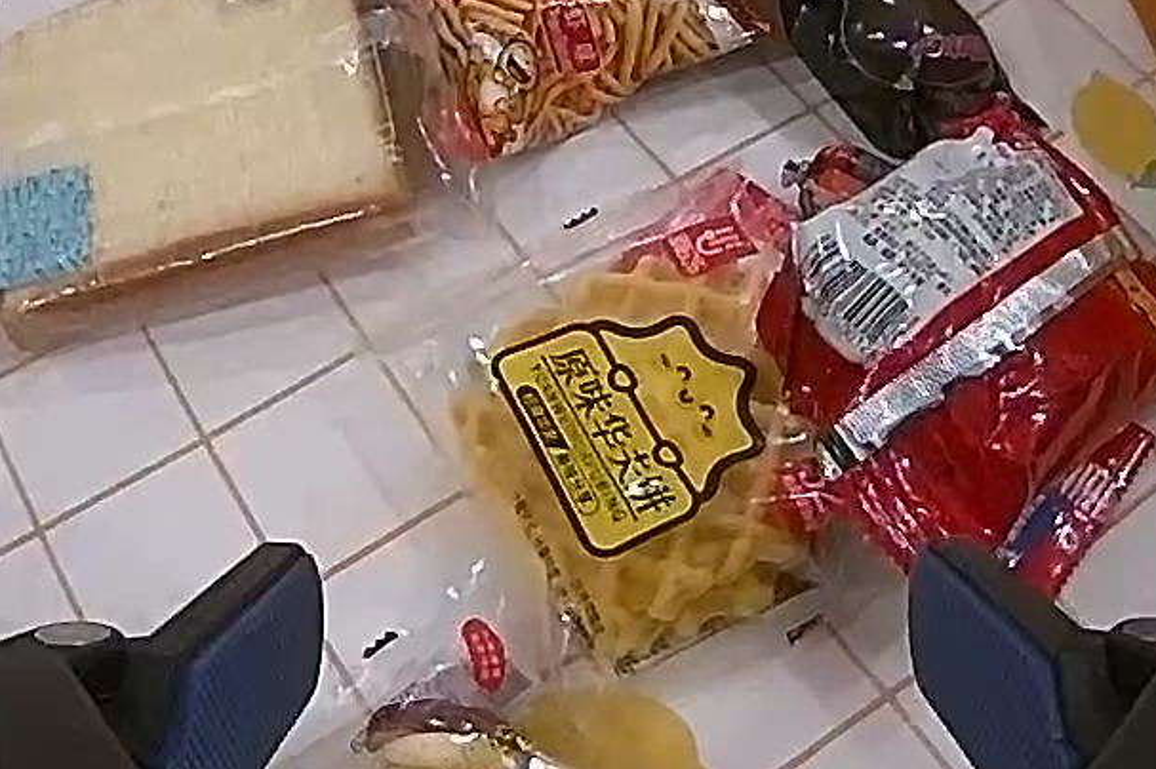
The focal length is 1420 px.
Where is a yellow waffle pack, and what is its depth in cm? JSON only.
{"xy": [627, 465], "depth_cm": 29.5}
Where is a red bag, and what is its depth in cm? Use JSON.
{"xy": [989, 351], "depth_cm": 29.3}
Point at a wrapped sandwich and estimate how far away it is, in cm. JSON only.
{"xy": [179, 141], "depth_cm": 35.6}
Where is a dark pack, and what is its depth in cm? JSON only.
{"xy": [865, 37], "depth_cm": 38.4}
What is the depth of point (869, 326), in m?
0.295
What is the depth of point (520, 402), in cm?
30.5
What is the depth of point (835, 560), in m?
0.313
